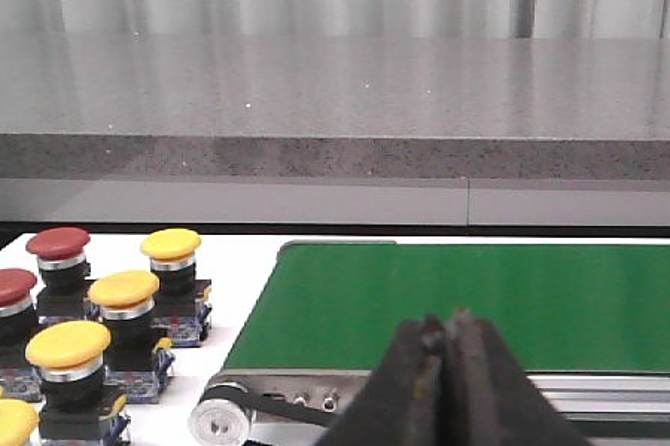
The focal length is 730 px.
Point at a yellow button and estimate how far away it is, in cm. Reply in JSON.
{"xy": [66, 345], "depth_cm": 36.2}
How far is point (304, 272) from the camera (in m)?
0.453
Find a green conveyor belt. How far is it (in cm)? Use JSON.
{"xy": [576, 308], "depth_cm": 41.1}
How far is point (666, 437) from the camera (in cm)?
41.2
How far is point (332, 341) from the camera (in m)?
0.378
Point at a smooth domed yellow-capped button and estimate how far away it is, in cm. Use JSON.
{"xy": [125, 289], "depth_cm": 41.9}
